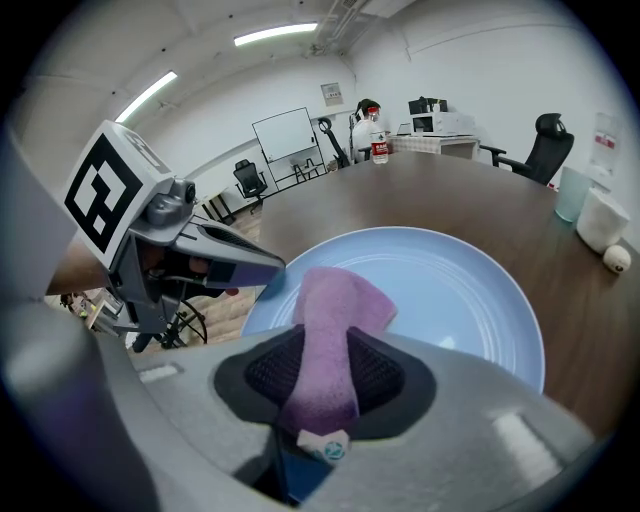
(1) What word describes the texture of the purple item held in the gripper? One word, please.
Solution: Fuzzy
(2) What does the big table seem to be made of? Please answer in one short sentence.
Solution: The table seems to be made of dark brown wood or a wood-look laminate.
(3) As seen in the photo, which lies farther from the camera: pixel x=316, y=117 or the cloth at x=335, y=300?
Solution: pixel x=316, y=117
(4) Please give distance of the cloth at x=335, y=300 from pixel x=301, y=161. I need it in centimetres. Digits only.
Solution: 371.0
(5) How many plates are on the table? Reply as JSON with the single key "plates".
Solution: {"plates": 1}
